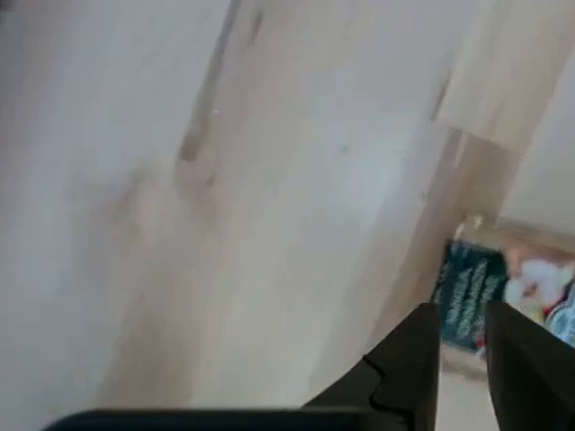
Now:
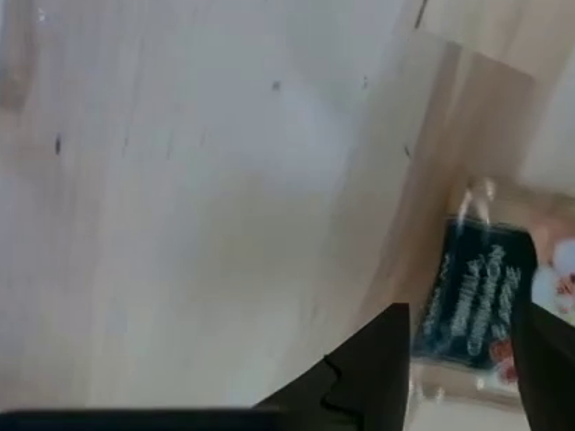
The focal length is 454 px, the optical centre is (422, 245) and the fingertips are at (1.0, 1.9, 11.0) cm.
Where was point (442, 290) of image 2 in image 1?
[441, 292]
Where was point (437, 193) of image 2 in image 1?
[441, 224]
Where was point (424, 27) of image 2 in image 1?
[438, 119]
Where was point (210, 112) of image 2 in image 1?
[302, 168]
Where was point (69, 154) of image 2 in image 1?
[217, 189]
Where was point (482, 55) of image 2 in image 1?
[475, 136]
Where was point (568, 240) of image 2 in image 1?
[531, 259]
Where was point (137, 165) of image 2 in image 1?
[256, 200]
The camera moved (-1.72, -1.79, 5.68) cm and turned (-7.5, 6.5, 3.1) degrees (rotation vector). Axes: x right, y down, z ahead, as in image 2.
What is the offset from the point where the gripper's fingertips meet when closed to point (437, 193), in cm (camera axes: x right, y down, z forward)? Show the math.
In image 1: (441, 224)
Lens distortion: small
With the camera's turn undone = (441, 224) rotated by (7.5, -6.5, -3.1) degrees = (386, 164)
Disparity in x = 386 - 437 = -51 px
Pixels from centre = 386 - 422 = -36 px
Depth = (focal length * move right - pixels from centre * move ahead) / disparity = (454 * (-1.72) - (-36) * 5.68) / (-51) = (-780.88 - (-204.48)) / (-51) = -576.4 / (-51) = 11.3 cm
Right of the camera = (x - centre x) * depth / focal length = (437 - 422) * 11.3 / 454 = 0.4 cm
Down from the camera = (y - centre y) * depth / focal length = (193 - 245) * 11.3 / 454 = -1.3 cm
Offset = (right, down, depth) - fingertips = (0.4, -1.3, 11.3) - (1.0, 1.9, 11.0) = (-0.6, -3.2, 0.3) cm
If I closed now, would that point be between the fingertips? no
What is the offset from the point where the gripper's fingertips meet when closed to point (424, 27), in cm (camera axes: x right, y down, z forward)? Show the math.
In image 1: (438, 119)
Lens distortion: small
With the camera's turn undone = (438, 119) rotated by (7.5, -6.5, -3.1) degrees = (377, 52)
Disparity in x = 377 - 424 = -47 px
Pixels from centre = 377 - 422 = -45 px
Depth = (focal length * move right - pixels from centre * move ahead) / disparity = (454 * (-1.72) - (-45) * 5.68) / (-47) = (-780.88 - (-255.6)) / (-47) = -525.28 / (-47) = 11.2 cm
Right of the camera = (x - centre x) * depth / focal length = (424 - 422) * 11.2 / 454 = 0.0 cm
Down from the camera = (y - centre y) * depth / focal length = (27 - 245) * 11.2 / 454 = -5.4 cm
Offset = (right, down, depth) - fingertips = (0.0, -5.4, 11.2) - (1.0, 1.9, 11.0) = (-1.0, -7.3, 0.2) cm
If I closed now, would that point be between the fingertips? no
